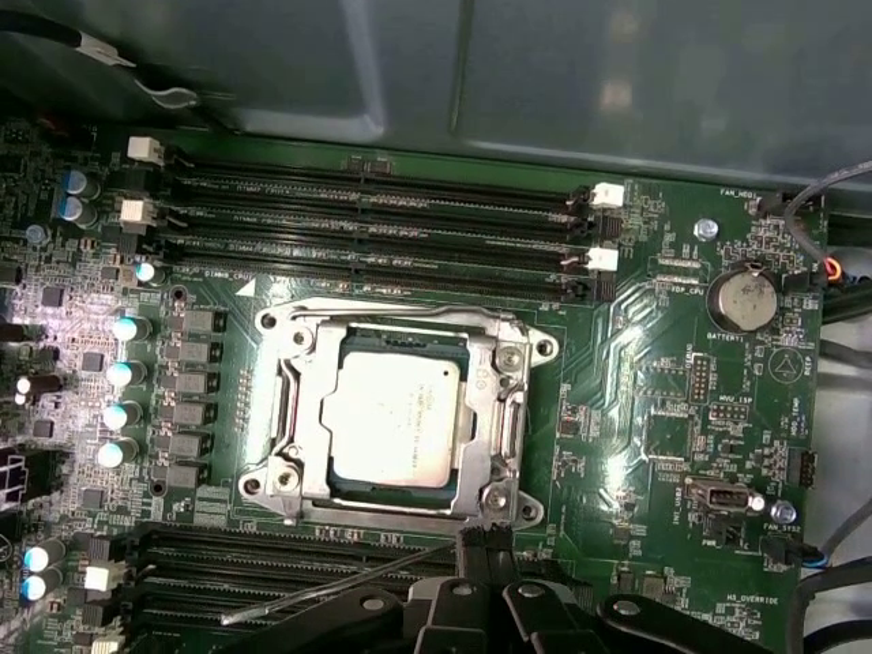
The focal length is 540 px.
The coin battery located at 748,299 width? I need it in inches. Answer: 0.9 inches.
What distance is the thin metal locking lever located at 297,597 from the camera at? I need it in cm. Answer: 17.6 centimetres.
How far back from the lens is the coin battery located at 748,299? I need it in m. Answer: 0.179 metres.
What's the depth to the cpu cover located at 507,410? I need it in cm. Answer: 17.7 centimetres.
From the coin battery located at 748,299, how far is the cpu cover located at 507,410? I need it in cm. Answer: 8.9 centimetres.
